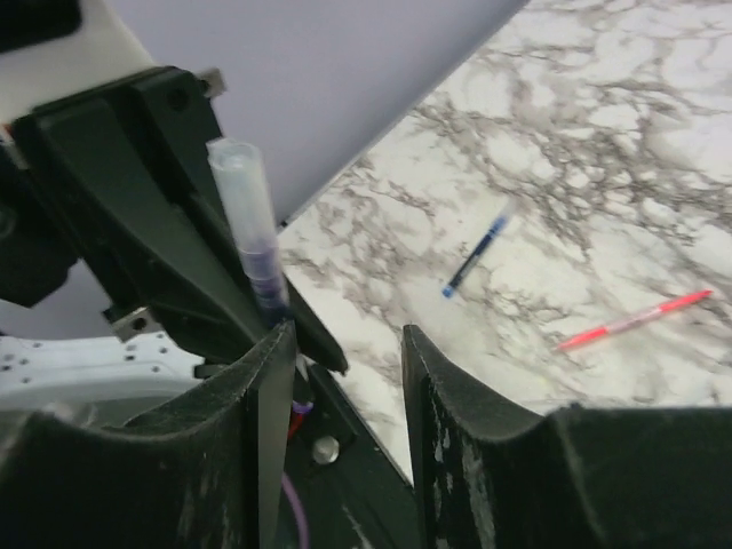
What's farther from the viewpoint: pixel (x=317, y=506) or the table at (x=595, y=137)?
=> The table at (x=595, y=137).
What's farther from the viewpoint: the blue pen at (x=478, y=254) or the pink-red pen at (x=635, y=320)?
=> The blue pen.
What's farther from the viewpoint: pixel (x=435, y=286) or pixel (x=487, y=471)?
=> Pixel (x=435, y=286).
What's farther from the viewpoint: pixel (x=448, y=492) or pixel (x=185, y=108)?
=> Pixel (x=185, y=108).
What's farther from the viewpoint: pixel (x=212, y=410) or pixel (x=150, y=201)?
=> Pixel (x=150, y=201).
